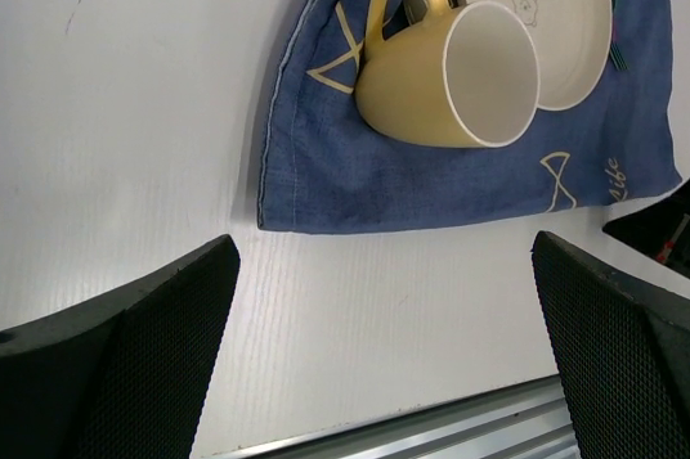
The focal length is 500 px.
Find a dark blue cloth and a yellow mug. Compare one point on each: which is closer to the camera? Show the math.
Dark blue cloth: at (335, 176), depth ≈ 32.4 cm
Yellow mug: at (426, 94), depth ≈ 27.0 cm
Comparison: 27.0 < 32.4
Answer: yellow mug
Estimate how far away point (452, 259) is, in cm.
40.2
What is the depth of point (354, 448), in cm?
35.2
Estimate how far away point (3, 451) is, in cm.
6.2
